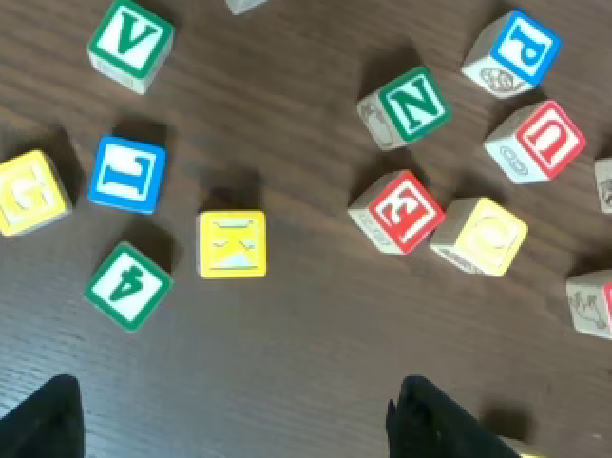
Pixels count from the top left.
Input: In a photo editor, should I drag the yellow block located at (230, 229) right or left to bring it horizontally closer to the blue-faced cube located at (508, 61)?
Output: right
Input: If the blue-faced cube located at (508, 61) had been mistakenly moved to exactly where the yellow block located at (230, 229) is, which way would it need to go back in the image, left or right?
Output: right
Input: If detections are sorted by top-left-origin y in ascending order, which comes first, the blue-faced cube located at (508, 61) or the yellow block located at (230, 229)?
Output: the blue-faced cube
